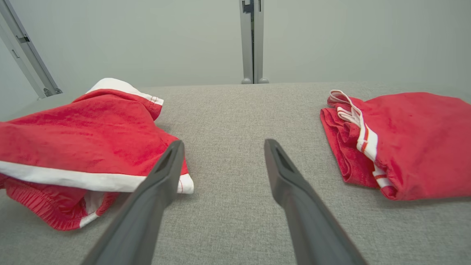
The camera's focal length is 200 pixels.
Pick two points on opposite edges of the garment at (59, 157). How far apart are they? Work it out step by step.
Actual span ≈ 13.7 cm
Edge pixels: (42, 111), (84, 225)
Apparent span = √((84 - 42)² + (225 - 111)²) = 121 px
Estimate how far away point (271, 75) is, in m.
0.78
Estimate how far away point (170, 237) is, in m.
0.19
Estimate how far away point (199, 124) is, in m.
0.33
